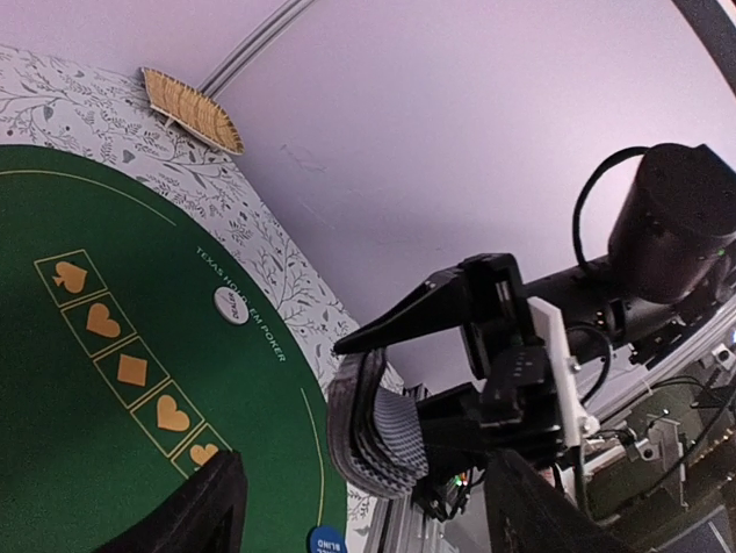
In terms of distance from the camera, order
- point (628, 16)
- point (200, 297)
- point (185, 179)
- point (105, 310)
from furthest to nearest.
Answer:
point (628, 16) > point (185, 179) > point (200, 297) > point (105, 310)

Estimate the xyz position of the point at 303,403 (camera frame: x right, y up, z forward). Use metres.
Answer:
(-0.071, -0.140, 0.417)

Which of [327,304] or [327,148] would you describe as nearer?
[327,304]

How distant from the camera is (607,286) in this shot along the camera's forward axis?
7.45 inches

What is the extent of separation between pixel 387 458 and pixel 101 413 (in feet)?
0.651

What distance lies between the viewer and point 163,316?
1.051ft

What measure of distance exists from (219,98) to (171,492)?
0.731m

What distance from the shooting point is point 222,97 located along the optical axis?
713 millimetres

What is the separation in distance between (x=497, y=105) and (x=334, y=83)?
11.69 inches

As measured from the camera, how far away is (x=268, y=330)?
0.452m

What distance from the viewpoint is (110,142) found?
1.275ft

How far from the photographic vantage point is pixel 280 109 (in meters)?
0.698

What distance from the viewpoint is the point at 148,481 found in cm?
21.1

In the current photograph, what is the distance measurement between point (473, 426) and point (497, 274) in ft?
0.251

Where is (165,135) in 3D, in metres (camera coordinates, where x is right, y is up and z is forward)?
(-0.302, 0.210, 0.512)

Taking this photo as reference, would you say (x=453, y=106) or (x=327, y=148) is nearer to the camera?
(x=453, y=106)

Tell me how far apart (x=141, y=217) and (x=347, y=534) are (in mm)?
385

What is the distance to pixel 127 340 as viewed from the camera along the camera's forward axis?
27.0 cm

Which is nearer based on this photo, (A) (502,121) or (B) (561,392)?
(B) (561,392)

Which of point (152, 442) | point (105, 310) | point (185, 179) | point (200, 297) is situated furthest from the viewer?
point (185, 179)

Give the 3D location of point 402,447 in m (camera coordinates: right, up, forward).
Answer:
(0.015, -0.073, 0.157)

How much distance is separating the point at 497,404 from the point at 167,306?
0.316m

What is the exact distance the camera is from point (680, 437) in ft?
1.840
